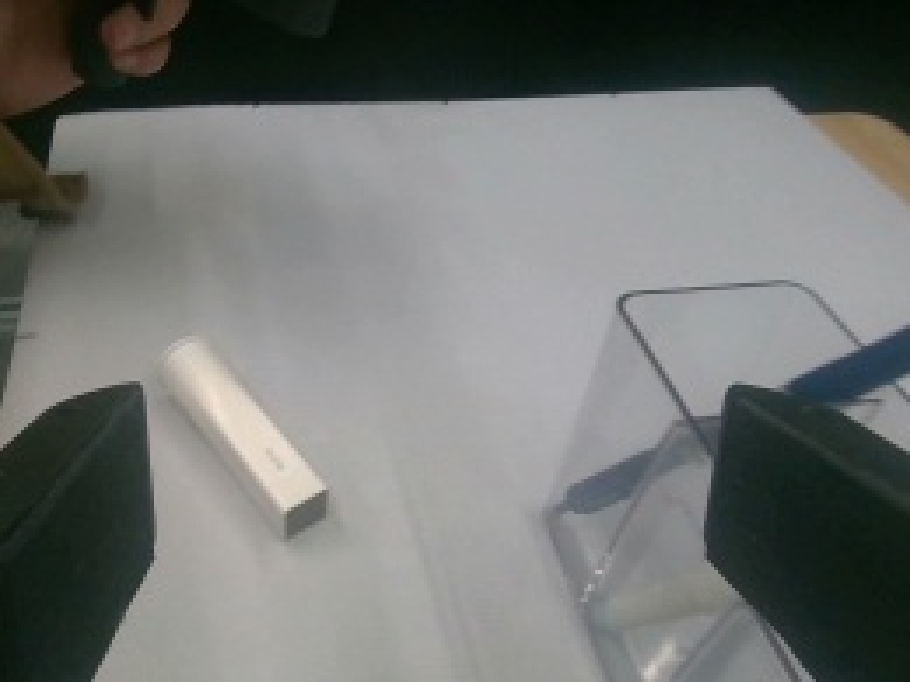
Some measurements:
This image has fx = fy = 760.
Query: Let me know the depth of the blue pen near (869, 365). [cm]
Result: About 19.2 cm
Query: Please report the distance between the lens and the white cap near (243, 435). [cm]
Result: About 27.7 cm
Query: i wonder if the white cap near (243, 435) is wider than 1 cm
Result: Yes
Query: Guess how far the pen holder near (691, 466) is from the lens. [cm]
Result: About 18.2 cm
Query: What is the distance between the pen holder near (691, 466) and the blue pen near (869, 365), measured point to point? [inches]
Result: About 2.2 in
